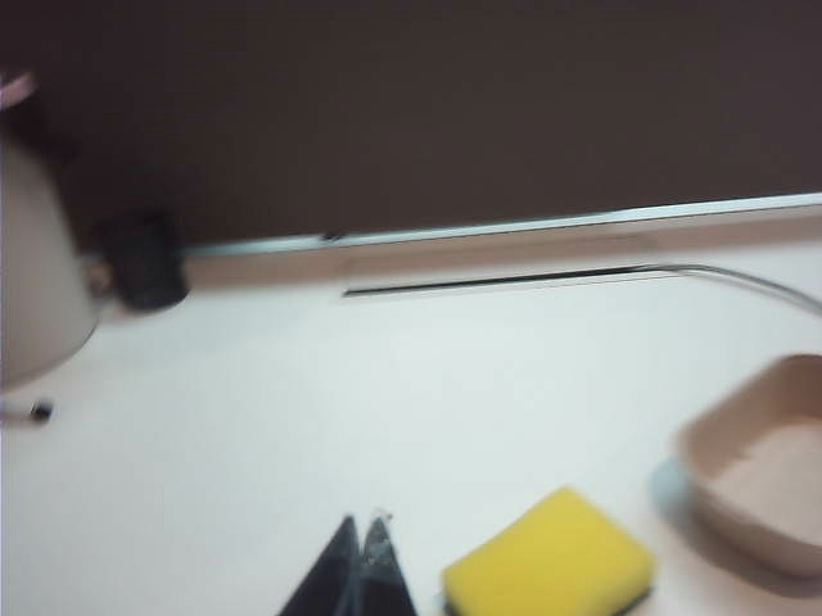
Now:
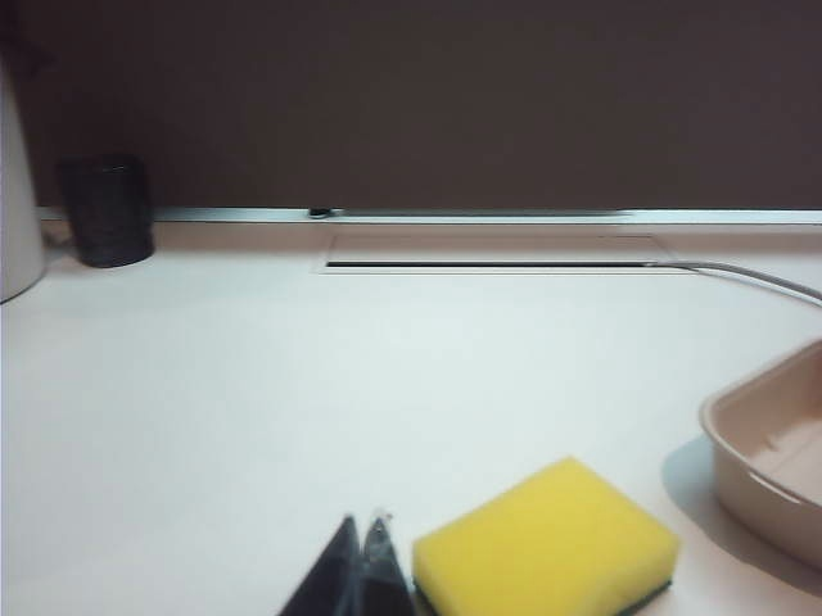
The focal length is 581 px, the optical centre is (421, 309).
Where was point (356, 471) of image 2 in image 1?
[389, 504]
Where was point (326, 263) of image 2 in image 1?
[343, 292]
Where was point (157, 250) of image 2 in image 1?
[191, 290]
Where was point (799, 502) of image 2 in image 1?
[752, 521]
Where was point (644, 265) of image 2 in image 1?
[634, 269]
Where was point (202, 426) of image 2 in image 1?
[256, 470]
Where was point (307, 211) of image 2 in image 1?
[321, 236]
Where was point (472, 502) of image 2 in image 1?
[487, 526]
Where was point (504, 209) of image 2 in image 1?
[503, 221]
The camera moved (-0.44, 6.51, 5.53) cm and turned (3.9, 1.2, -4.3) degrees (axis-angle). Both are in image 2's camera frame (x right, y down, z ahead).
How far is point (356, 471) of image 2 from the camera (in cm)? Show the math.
Same point in image 1: (389, 504)
Lens distortion: small
Without the rotation = (389, 504) rotated by (-3.9, -1.2, 4.3) degrees = (359, 546)
Parallax in y = 546 - 471 = 75 px
Pixels from centre = 546 - 309 = 237 px
Depth = (focal length · move down - pixels from centre · move ahead) / parallax = (581 · 6.51 - 237 · 5.53) / 75 = (3782.31 - 1310.61) / 75 = 2471.7 / 75 = 33.0 cm
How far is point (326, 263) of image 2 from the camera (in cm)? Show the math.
Same point in image 1: (343, 292)
Lens distortion: small
Without the rotation = (343, 292) rotated by (-3.9, -1.2, 4.3) degrees = (331, 325)
Parallax in y = 325 - 263 = 62 px
Pixels from centre = 325 - 309 = 16 px
Depth = (focal length · move down - pixels from centre · move ahead) / parallax = (581 · 6.51 - 16 · 5.53) / 62 = (3782.31 - 88.48) / 62 = 3693.83 / 62 = 59.6 cm
